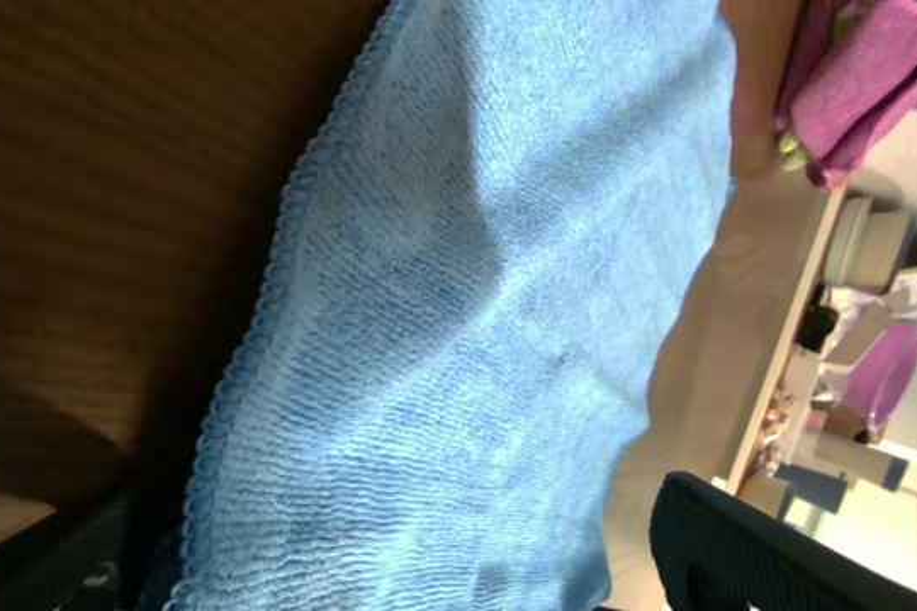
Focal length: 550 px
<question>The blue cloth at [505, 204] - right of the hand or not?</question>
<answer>Yes.</answer>
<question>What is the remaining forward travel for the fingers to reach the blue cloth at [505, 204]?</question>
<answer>7.6 cm or so.</answer>
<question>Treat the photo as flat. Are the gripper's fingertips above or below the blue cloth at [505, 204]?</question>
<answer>In the photo, the gripper's fingertips are below the blue cloth at [505, 204].</answer>
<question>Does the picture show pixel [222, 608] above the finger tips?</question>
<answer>No.</answer>
